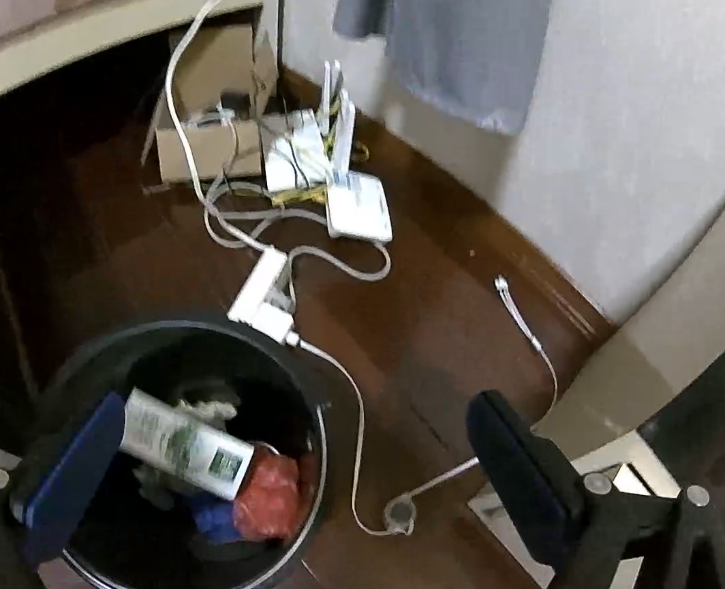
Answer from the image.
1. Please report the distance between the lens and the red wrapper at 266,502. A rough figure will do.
about 36 cm
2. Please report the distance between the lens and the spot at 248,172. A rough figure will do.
about 74 cm
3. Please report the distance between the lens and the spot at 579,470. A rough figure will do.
about 29 cm
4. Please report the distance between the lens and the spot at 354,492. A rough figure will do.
about 49 cm
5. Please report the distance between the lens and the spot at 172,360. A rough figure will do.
about 36 cm
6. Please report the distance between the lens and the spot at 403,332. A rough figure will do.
about 63 cm
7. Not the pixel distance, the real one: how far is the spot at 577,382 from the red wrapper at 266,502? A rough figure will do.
about 48 cm
